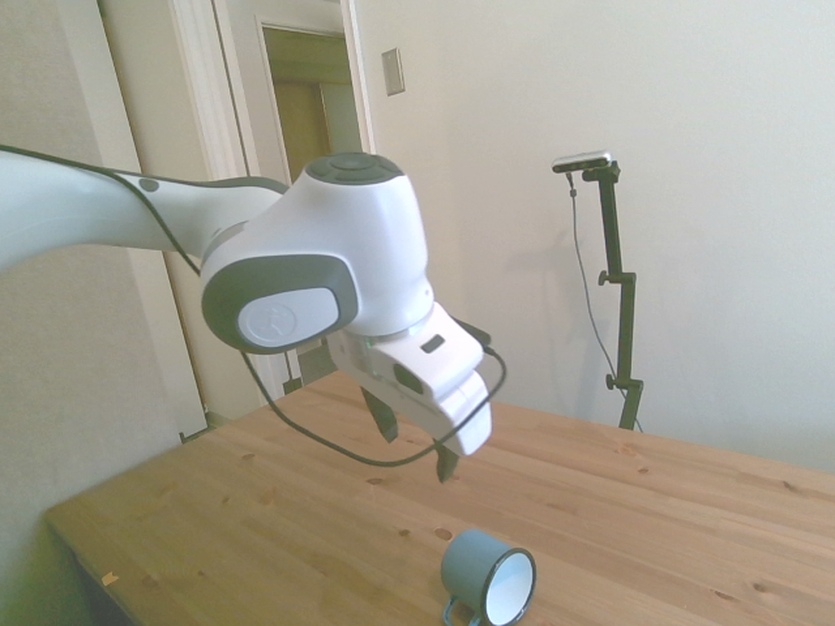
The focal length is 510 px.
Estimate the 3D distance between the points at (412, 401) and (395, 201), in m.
0.20
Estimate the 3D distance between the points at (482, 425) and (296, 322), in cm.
18.9
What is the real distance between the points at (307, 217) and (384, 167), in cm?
6.6
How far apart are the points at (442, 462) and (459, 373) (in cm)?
14.2
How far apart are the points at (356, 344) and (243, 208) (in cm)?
14.4
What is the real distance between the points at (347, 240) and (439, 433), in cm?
20.5
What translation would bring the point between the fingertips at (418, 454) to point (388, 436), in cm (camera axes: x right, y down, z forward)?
-3.5, -1.7, 1.5
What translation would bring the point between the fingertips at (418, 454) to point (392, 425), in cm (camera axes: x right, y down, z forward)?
-3.0, -3.0, 1.3
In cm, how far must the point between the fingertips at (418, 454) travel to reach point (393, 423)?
4.6
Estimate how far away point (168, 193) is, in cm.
41.8
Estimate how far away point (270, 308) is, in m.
0.36
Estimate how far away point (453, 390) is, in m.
0.43
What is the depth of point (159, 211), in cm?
41.7
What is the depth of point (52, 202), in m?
0.36
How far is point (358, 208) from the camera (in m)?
0.35
